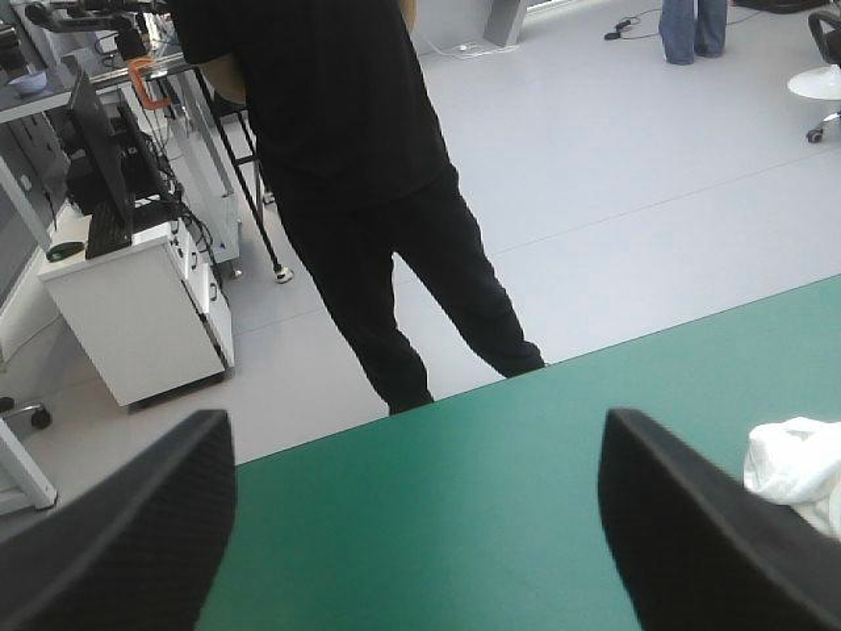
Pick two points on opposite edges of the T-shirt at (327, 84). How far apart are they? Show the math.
Actual size ≈ 33.9 cm
Endpoints: (248, 111), (415, 56)
Size in pixels = sqrt((415 - 248)^2 + (111 - 56)^2) = 176 px
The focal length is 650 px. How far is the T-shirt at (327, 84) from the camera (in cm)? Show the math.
Depth = focal length * actual size / size in pixels = 650 * 33.9 / 176 = 125.2 cm
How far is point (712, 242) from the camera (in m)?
2.35
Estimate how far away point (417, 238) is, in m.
1.38
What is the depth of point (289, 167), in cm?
127.0
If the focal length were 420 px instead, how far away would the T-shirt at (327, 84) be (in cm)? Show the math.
Depth = focal length * actual size / size in pixels = 420 * 33.9 / 176 = 80.9 cm
